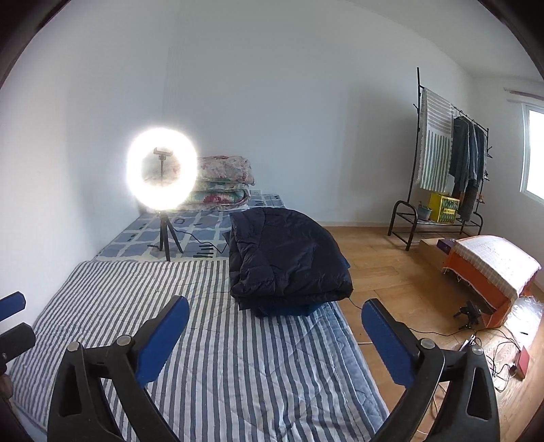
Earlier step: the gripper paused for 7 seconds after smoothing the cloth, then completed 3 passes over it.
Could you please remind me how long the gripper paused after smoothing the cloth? The gripper paused for 7 seconds after smoothing the cloth.
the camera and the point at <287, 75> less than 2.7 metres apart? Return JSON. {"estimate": true}
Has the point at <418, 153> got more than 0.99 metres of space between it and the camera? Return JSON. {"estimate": true}
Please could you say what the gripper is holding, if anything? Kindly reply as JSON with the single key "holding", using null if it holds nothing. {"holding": null}
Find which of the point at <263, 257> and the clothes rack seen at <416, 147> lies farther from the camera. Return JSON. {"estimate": "clothes rack seen at <416, 147>"}
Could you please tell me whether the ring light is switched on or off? Switched on
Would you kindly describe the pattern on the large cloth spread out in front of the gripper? It has thin dark stripes on a pale background.
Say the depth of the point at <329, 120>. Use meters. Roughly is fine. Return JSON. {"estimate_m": 1.6}
